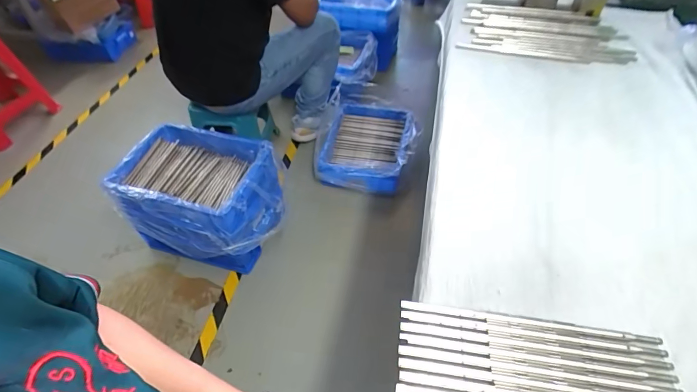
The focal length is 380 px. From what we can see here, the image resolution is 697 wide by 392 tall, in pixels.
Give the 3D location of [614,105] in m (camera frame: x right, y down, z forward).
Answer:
(0.368, -0.125, 0.528)

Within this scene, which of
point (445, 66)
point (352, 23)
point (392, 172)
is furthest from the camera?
point (352, 23)

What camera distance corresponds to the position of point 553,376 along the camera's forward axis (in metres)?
0.295

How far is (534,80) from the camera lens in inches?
21.98

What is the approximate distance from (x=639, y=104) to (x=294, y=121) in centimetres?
116.8

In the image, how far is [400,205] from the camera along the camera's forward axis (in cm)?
138.7

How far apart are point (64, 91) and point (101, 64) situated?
7.83 inches

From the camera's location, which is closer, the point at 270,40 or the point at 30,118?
the point at 270,40

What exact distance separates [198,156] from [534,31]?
94.9 cm

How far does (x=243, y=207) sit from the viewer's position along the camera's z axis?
3.382 ft

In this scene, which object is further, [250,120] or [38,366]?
[250,120]

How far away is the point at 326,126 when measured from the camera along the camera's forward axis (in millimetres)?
1506

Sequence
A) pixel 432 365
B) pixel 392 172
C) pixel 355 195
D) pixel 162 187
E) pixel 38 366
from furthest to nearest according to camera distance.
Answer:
1. pixel 355 195
2. pixel 392 172
3. pixel 162 187
4. pixel 432 365
5. pixel 38 366

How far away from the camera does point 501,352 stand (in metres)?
0.308

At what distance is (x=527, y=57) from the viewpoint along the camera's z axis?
597 millimetres

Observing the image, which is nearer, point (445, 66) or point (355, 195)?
point (445, 66)

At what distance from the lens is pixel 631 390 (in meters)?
0.289

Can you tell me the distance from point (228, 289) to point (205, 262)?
4.82 inches

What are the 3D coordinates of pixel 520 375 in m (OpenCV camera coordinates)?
(0.133, 0.139, 0.296)

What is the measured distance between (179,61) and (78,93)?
901mm

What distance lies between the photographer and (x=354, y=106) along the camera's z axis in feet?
5.095

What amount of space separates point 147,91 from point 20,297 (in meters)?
1.892

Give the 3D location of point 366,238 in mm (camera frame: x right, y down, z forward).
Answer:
(67, 159, 1439)
